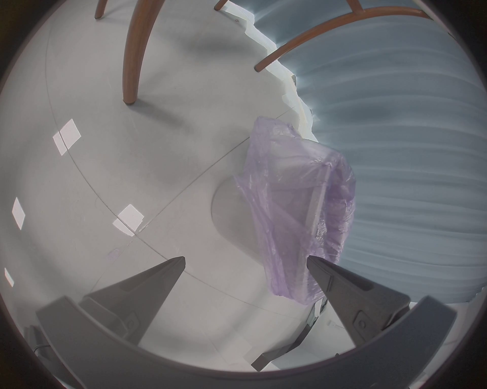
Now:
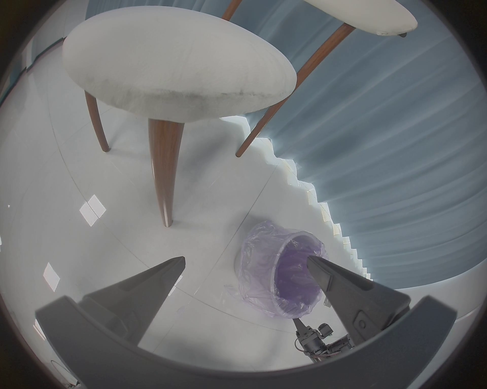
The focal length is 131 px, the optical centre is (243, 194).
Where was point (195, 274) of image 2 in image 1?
[147, 197]
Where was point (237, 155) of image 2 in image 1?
[257, 67]
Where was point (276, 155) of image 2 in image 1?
[299, 93]
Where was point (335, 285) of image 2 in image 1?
on the gripper
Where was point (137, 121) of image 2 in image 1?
out of view
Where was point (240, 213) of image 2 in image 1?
[242, 131]
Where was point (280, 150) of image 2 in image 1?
[306, 88]
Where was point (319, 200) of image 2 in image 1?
hidden
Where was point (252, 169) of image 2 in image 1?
[268, 93]
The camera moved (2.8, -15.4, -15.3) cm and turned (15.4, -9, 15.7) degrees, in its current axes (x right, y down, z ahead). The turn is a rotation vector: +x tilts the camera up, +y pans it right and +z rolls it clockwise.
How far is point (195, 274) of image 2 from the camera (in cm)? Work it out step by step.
Same point in image 1: (147, 197)
Lens distortion: too large to triangulate
Estimated depth ≈ 37.7 cm
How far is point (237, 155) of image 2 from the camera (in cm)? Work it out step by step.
Same point in image 1: (257, 67)
Lens distortion: too large to triangulate
Estimated depth ≈ 59.1 cm
